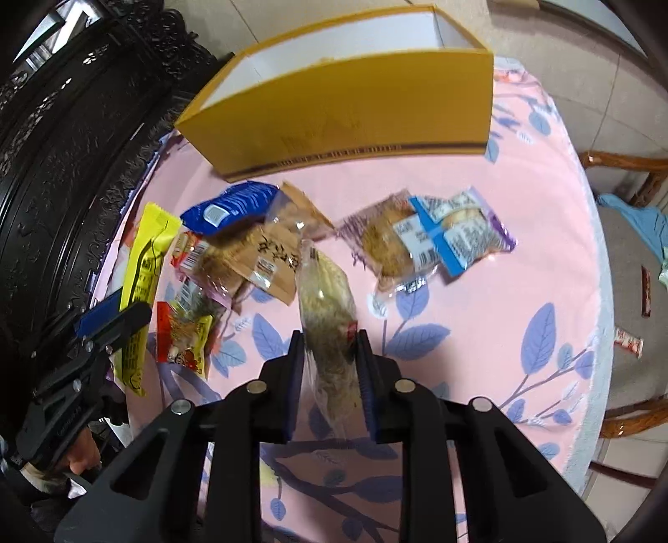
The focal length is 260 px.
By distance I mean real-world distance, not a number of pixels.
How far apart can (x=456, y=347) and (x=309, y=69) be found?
24.4 centimetres

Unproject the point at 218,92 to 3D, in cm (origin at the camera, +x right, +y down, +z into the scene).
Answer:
(-15.9, -25.7, 27.0)

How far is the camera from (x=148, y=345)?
27.4cm

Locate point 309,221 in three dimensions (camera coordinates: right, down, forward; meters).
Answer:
(-0.019, -0.044, 0.212)

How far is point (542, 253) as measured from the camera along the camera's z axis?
0.534 ft

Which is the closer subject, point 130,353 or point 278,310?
point 130,353

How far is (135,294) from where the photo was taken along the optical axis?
126mm

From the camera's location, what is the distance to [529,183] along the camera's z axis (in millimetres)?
185

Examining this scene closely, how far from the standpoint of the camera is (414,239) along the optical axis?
179 mm

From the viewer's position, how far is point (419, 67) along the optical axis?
0.463ft

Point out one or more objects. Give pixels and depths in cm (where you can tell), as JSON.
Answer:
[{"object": "clear-wrapped brownish snack", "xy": [327, 318]}, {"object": "blue-and-white packet", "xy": [459, 229], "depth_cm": 16.7}, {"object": "brown paper packet", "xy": [267, 258], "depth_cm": 21.3}, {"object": "clear-wrapped pastry", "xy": [383, 241]}]

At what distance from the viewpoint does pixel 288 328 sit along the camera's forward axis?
217 mm

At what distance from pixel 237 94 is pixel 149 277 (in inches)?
7.00

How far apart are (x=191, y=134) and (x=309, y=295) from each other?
259mm

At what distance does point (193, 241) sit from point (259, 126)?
0.456 feet

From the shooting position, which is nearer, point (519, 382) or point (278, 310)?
point (519, 382)

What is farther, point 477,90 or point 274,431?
point 477,90

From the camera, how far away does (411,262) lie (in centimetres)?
17.5
